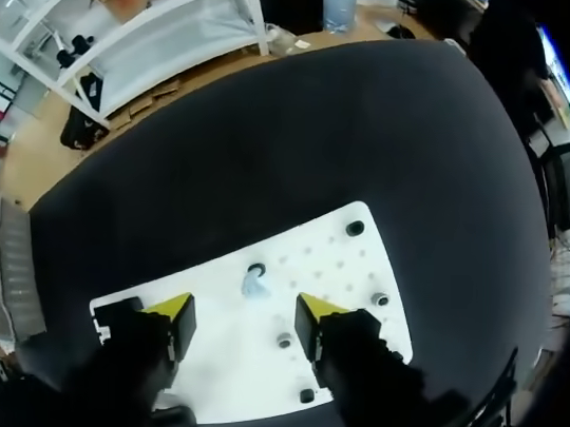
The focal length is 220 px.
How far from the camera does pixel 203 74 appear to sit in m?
1.112

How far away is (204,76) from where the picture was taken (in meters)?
1.108

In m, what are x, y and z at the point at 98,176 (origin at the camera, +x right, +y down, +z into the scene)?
(-0.219, -0.047, 0.195)

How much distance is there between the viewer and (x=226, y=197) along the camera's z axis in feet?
0.604

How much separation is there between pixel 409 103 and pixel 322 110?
10.7cm

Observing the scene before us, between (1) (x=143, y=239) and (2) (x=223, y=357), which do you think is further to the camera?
(1) (x=143, y=239)

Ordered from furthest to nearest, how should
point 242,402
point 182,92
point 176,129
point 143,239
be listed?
point 182,92 > point 176,129 > point 143,239 > point 242,402

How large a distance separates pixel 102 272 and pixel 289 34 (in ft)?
4.847

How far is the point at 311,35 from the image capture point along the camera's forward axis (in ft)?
3.803

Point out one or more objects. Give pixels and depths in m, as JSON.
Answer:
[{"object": "pale earbud", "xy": [254, 284], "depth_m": 0.165}]

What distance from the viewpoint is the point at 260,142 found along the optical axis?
19.4cm

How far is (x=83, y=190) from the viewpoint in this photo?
7.58 inches

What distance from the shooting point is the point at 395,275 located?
0.168m

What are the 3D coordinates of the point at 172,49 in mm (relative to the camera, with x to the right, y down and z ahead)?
(-664, -1070, 1000)

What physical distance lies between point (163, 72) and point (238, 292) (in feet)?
4.488

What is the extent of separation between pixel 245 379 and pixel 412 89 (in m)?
0.347

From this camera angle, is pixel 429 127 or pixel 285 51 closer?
pixel 429 127

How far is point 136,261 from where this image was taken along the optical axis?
17.4 cm
